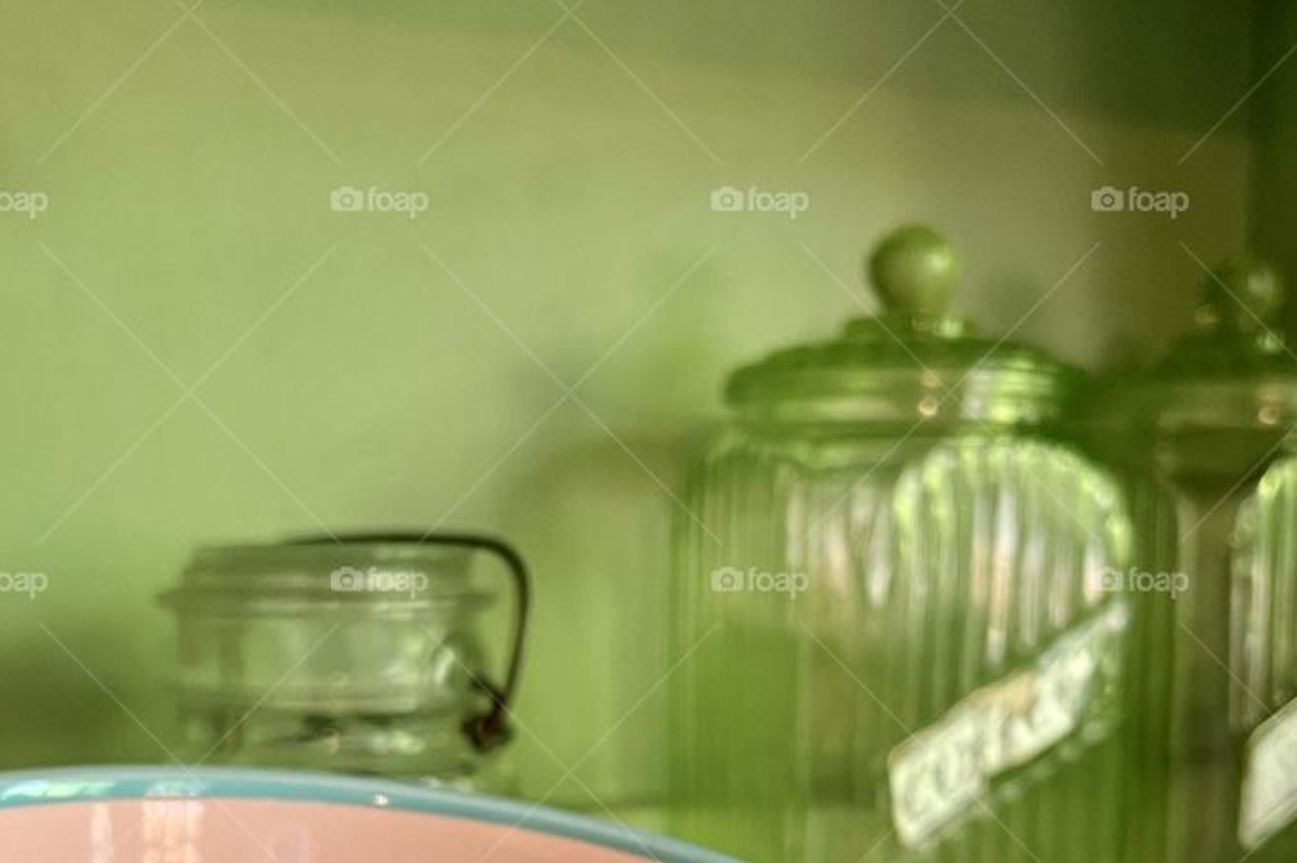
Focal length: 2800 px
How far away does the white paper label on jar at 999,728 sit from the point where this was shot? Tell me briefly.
The depth is 0.769 m.
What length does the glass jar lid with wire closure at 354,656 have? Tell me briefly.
Looks like 0.088 m.
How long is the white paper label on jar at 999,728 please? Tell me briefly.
It's about 0.085 m long.
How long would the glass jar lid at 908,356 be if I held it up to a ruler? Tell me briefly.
Looks like 0.093 m.
